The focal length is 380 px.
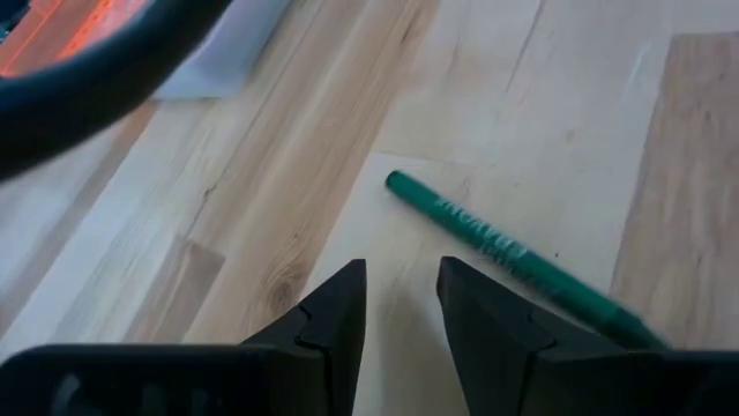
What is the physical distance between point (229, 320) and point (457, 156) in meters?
0.10

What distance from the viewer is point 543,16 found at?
130 millimetres

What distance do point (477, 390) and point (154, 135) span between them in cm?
22.0

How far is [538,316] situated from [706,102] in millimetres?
79

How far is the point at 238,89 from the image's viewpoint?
19.8 cm

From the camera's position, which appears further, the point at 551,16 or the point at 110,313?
the point at 110,313

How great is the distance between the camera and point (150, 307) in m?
0.16

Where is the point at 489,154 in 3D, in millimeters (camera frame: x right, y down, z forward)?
(37, -18, 118)

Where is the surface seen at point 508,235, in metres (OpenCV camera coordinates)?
(0.039, 0.007, 0.106)

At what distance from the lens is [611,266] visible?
0.09m

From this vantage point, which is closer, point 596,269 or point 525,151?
point 596,269

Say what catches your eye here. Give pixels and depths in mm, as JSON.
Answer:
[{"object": "green pen", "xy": [508, 257], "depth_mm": 99}]

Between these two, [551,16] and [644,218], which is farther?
[551,16]

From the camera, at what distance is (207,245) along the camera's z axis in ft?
0.53

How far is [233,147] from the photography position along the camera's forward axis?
0.18 m

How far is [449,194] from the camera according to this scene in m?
0.12

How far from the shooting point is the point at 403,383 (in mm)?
102

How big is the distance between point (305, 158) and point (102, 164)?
16.3 centimetres
